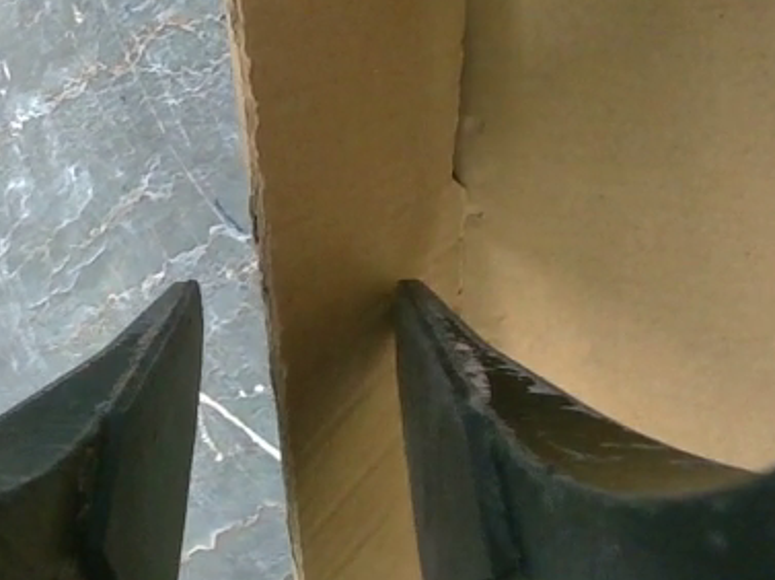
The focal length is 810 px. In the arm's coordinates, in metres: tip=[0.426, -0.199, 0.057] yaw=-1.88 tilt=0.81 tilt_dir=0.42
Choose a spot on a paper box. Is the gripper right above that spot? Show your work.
Paper box: at (658, 114)
Spot straight below the gripper: (380, 240)
Offset right in the image ≈ 0.054 m
Offset up in the image ≈ 0.035 m
Image right, in the arm's axes = (cos(yaw), sin(yaw)) = (cos(-1.88), sin(-1.88)) = (-0.304, -0.953)
Image up, in the arm's axes = (-sin(yaw), cos(yaw)) = (0.953, -0.304)
Move = offset right × image right + offset up × image up = 0.054 × (-0.304, -0.953) + 0.035 × (0.953, -0.304) = (0.017, -0.062) m
Target = tip + move = (0.426, -0.199) + (0.017, -0.062) = (0.443, -0.261) m
Distance to move = √(0.017² + (-0.062)²) = 0.064 m
Lined up (within 0.02 m)? 0.064 ≥ 0.02, so no
